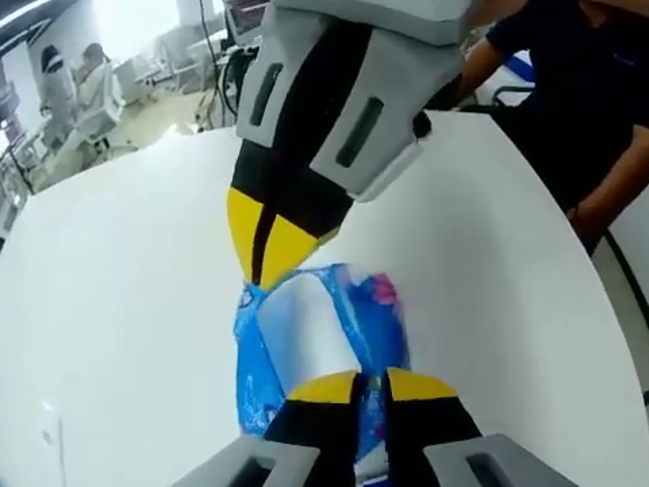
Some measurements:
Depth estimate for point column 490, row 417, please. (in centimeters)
14.0 centimeters.
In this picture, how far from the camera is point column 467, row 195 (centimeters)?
That's 26.9 centimeters.
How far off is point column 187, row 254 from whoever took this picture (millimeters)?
The camera is 261 millimeters from point column 187, row 254.
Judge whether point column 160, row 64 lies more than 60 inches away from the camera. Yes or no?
Yes.
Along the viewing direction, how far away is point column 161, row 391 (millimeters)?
178 millimeters or so.
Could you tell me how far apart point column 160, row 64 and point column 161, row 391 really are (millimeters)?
My estimate is 4484 millimeters.
